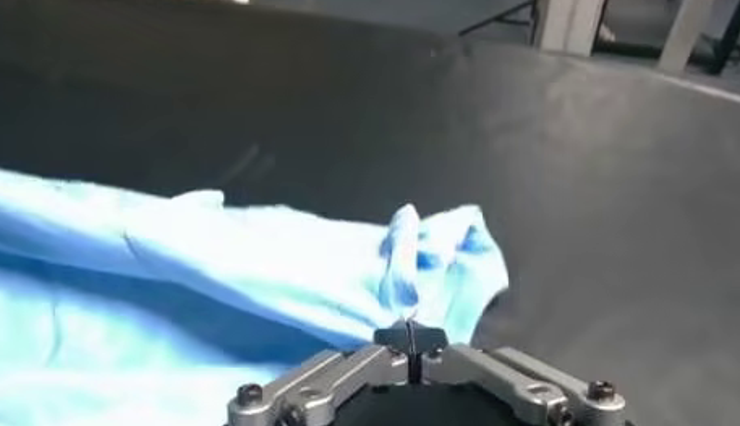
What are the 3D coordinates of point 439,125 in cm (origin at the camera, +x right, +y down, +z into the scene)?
(5.7, -7.1, 43.3)

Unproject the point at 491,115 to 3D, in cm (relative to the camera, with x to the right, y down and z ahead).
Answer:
(10.2, -8.1, 44.3)

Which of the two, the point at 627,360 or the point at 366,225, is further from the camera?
the point at 366,225

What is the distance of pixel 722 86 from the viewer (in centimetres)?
47.9

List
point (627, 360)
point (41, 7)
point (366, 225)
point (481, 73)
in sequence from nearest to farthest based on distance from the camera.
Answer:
point (627, 360) → point (366, 225) → point (481, 73) → point (41, 7)

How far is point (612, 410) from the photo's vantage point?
0.476ft

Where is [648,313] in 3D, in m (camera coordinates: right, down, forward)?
(0.159, 0.057, 0.300)

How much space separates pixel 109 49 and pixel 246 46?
134 millimetres

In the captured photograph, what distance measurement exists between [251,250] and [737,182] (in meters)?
0.35

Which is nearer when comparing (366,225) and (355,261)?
(355,261)

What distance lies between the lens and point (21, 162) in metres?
0.40

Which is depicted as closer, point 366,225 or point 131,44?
point 366,225

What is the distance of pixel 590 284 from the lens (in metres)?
0.32

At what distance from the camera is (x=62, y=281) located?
1.010ft

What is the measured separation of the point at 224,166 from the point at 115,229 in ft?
0.42

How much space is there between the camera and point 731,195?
14.67 inches

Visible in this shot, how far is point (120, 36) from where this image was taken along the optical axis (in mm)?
544

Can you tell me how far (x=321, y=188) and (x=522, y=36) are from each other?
2.26 metres

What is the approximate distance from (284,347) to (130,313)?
0.288 feet

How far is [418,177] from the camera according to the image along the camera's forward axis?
0.39m

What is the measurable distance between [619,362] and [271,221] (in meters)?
0.21

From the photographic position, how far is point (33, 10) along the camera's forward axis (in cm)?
58.8

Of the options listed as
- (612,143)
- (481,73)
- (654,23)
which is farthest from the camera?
(654,23)
